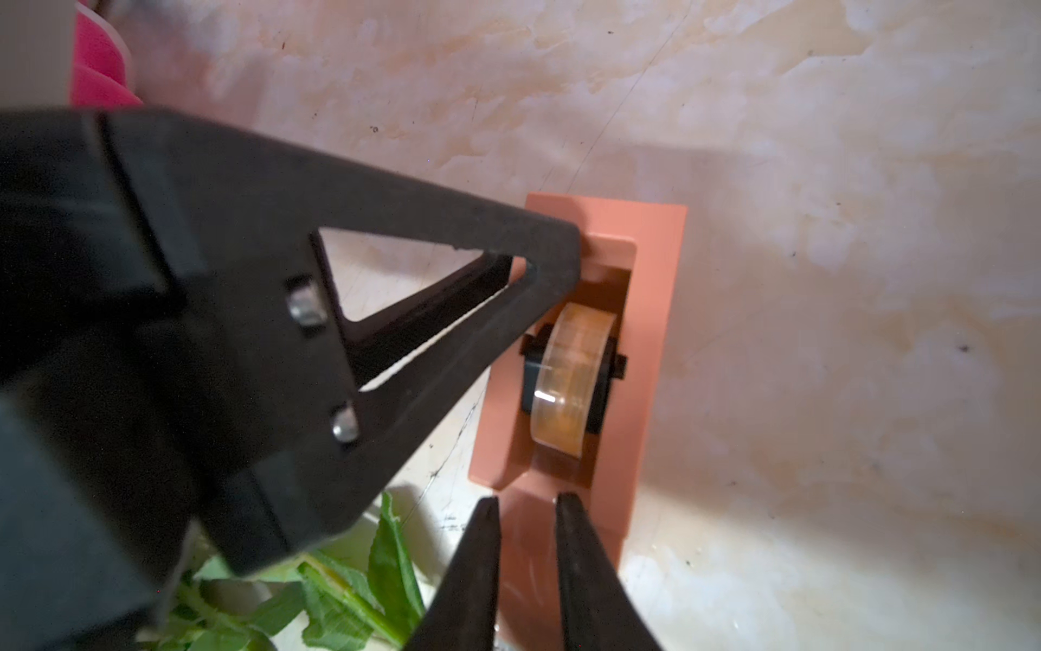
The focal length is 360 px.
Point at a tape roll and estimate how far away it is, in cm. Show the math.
Pixel: (565, 383)
Opposite edges: (539, 371), (594, 385)
Size in the image = √((594 - 539)² + (385 - 371)²) = 57 px
True size ≈ 1.6 cm
Distance = focal length · true size / size in the image = 360 · 1.6 / 57 = 10.1 cm
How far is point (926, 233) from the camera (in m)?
0.127
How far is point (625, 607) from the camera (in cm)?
6.4
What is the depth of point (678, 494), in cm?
13.9
